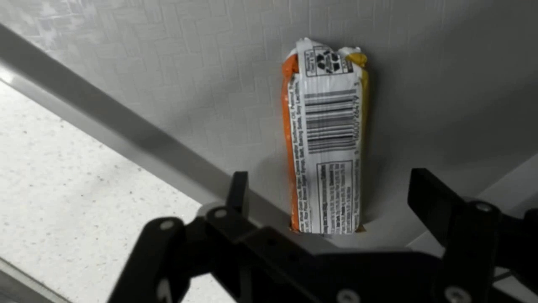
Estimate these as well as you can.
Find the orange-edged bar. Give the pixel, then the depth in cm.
(329,138), 15.7 cm
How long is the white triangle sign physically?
I can't answer that: there isn't a white triangle sign in the photo.
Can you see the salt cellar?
no
